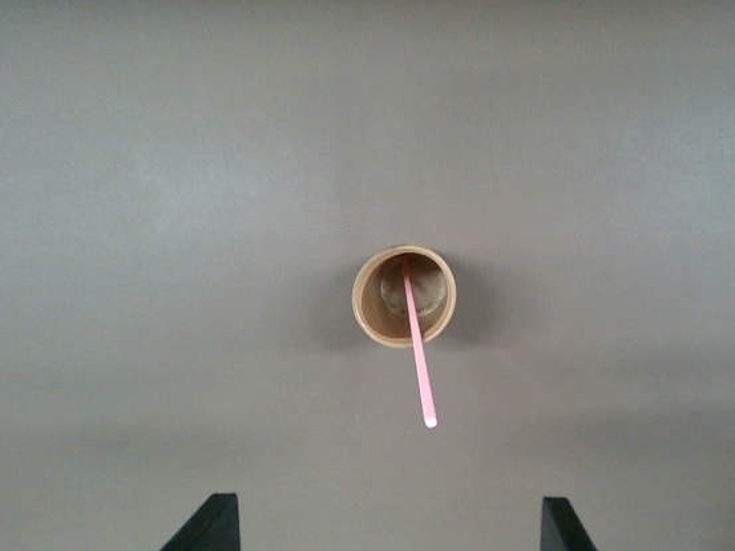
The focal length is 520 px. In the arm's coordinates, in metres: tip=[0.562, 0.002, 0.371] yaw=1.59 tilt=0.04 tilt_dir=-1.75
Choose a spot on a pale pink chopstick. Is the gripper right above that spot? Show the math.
Pale pink chopstick: at (418, 348)
Spot straight below the gripper: (428, 339)
Gap right in the image ≈ -0.002 m
Gap up in the image ≈ 0.020 m
Image right, in the arm's axes = (cos(yaw), sin(yaw)) = (cos(1.59), sin(1.59)) = (-0.019, 1.000)
Image up, in the arm's axes = (-sin(yaw), cos(yaw)) = (-1.000, -0.019)
Move = gap right × image right + gap up × image up = -0.002 × (-0.019, 1.000) + 0.020 × (-1.000, -0.019) = (-0.020, -0.002) m
Goal = tip + move = (0.562, 0.002) + (-0.020, -0.002) = (0.542, 0.000) m
Length of the move = √((-0.020)² + (-0.002)²) = 0.02010 m
Lined up (within 0.02 m)? 0.02010 ≥ 0.02, so no
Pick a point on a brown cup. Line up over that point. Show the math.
Brown cup: at (435, 286)
Spot straight below the gripper: (428, 339)
Gap right in the image ≈ 0.008 m
Gap up in the image ≈ 0.056 m
Image right, in the arm's axes = (cos(yaw), sin(yaw)) = (cos(1.59), sin(1.59)) = (-0.019, 1.000)
Image up, in the arm's axes = (-sin(yaw), cos(yaw)) = (-1.000, -0.019)
Move = gap right × image right + gap up × image up = 0.008 × (-0.019, 1.000) + 0.056 × (-1.000, -0.019) = (-0.056, 0.007) m
Goal = tip + move = (0.562, 0.002) + (-0.056, 0.007) = (0.506, 0.009) m
Length of the move = √((-0.056)² + 0.007²) = 0.056 m
Lined up before the move (within 0.02 m)? 0.056 ≥ 0.02, so no
